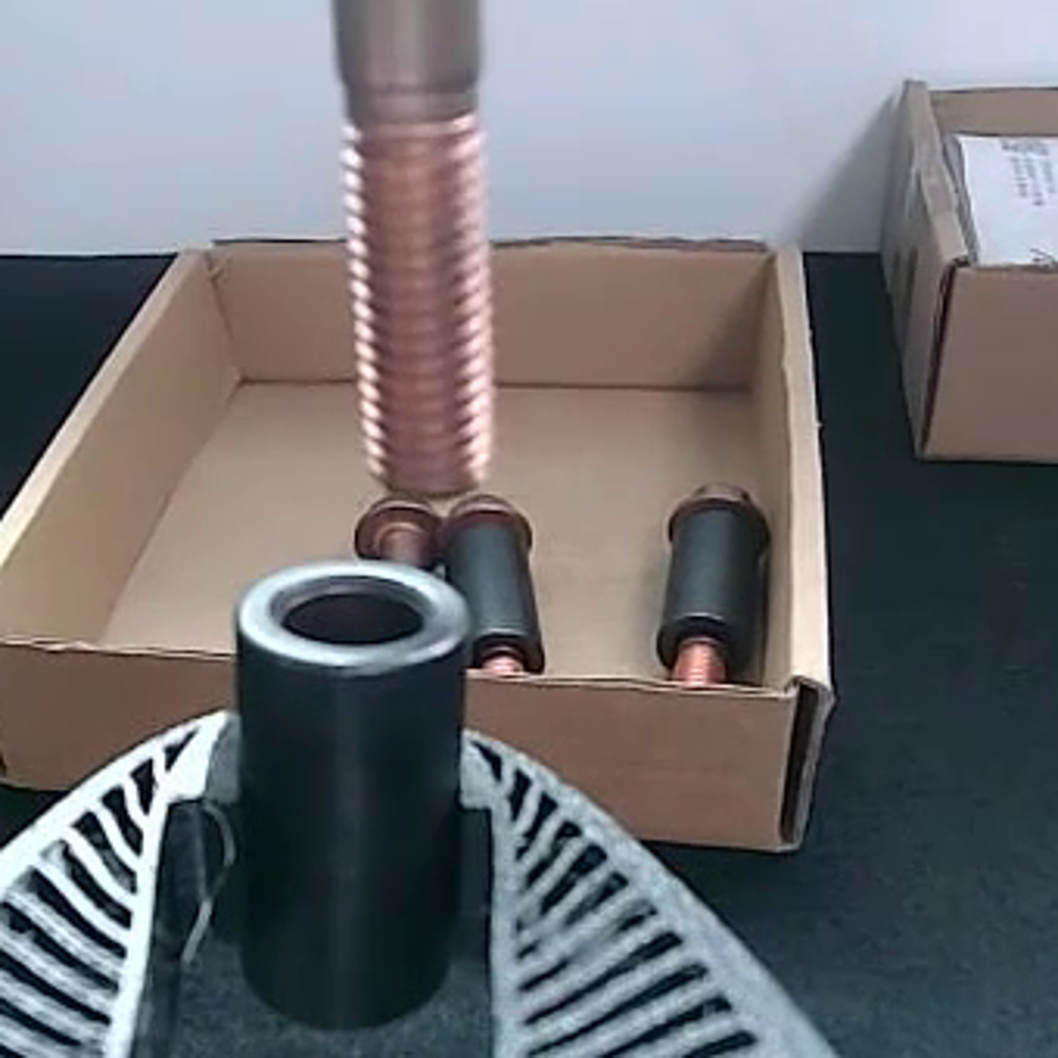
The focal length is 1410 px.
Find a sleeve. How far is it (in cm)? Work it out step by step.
Pixel: (353, 897)
Edges: (347, 1028), (352, 568)
Apparent span = sqrt((352 - 347)^2 + (1028 - 568)^2) = 460 px
True span ≈ 4.0 cm
Distance = focal length * true span / apparent span = 1410 * 4.0 / 460 = 12.3 cm
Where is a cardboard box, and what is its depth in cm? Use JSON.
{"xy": [101, 673], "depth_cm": 24.4}
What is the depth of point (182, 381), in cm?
34.1
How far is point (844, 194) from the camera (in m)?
0.397
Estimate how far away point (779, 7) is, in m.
0.371
